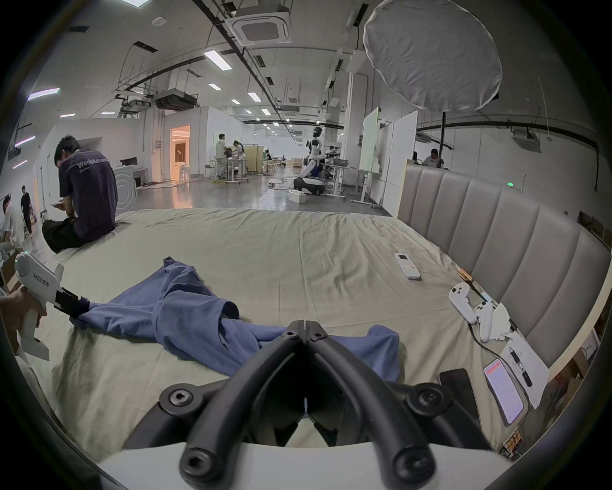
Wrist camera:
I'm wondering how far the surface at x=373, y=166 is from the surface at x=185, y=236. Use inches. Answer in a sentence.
The actual distance between the surface at x=185, y=236 and the surface at x=373, y=166 is close to 151.2in.
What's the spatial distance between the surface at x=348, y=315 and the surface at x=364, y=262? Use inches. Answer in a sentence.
The straight-line distance between the surface at x=348, y=315 and the surface at x=364, y=262 is 9.3in.
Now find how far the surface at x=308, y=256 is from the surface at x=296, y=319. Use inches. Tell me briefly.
Straight-line distance, the surface at x=296, y=319 to the surface at x=308, y=256: 9.7in.
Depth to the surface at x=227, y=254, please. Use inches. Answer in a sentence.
Along the camera's viewing axis, the surface at x=227, y=254 is 20.5in out.
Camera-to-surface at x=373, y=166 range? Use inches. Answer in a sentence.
Along the camera's viewing axis, the surface at x=373, y=166 is 137.2in out.
